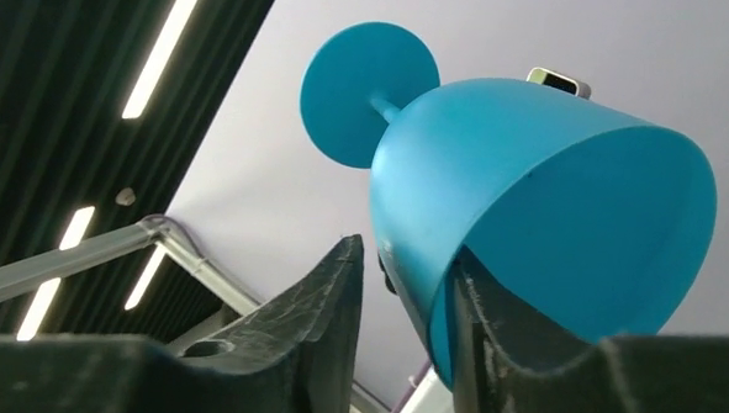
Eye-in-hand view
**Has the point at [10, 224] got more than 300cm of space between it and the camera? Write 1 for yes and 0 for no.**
0

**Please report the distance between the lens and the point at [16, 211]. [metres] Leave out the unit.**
2.245

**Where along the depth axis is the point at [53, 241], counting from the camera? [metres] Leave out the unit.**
2.463

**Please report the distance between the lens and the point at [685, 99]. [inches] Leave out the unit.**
25.1

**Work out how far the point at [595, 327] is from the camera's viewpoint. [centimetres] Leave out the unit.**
17.8

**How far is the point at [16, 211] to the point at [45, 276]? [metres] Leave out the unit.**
1.829

